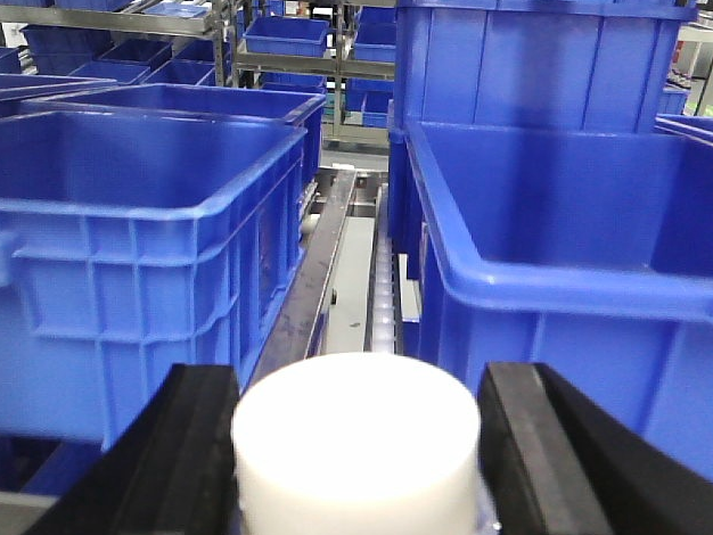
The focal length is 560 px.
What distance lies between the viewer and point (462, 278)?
264mm

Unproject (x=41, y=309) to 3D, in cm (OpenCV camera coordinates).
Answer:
(-18.3, 2.4, 33.2)

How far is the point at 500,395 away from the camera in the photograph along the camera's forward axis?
0.101m

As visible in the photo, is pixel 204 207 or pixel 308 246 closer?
pixel 204 207

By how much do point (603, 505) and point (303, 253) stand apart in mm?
628

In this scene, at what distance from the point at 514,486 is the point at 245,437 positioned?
0.141ft

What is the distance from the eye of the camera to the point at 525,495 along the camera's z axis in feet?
0.267

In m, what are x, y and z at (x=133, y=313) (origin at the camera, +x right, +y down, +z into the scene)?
(-0.128, 0.027, 0.328)

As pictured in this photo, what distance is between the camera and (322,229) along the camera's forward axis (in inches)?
29.59

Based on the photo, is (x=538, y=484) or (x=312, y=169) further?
(x=312, y=169)

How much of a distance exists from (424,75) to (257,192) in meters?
0.382

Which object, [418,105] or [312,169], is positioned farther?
[312,169]

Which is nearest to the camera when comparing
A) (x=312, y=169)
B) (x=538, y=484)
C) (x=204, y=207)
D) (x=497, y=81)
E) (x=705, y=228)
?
(x=538, y=484)

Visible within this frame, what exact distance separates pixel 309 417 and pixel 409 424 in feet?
0.055

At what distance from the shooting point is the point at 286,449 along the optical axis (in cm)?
9.0

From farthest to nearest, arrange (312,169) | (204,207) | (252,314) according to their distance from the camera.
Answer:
(312,169), (252,314), (204,207)

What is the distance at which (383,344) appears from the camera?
555mm

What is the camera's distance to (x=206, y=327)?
350 mm

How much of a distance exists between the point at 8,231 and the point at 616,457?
1.072 ft

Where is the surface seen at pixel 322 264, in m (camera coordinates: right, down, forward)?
(-0.038, -0.003, 0.646)

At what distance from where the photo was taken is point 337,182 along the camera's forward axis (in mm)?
1060

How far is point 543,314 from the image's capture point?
0.854 feet
